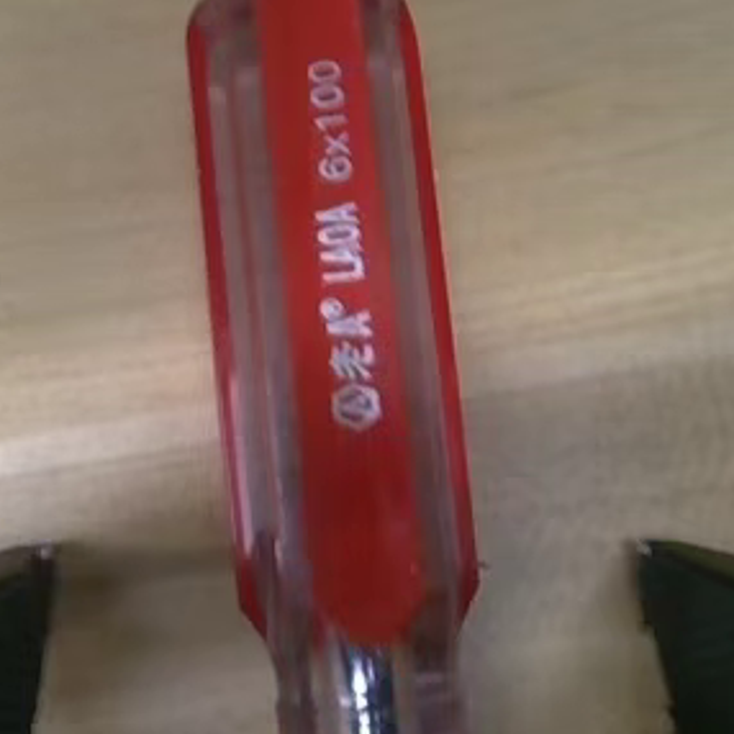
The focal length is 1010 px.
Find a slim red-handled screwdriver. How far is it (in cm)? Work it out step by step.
Position in the image: (355, 555)
Opposite edges: (234, 533), (471, 510)
Apparent span = √((471 − 234)² + (533 − 510)²) = 238 px
Physical span ≈ 2.2 cm
Depth = focal length × physical span / apparent span = 1010 × 2.2 / 238 = 9.3 cm
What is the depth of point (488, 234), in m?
0.107
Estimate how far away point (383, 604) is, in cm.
8.6
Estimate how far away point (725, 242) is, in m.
0.107
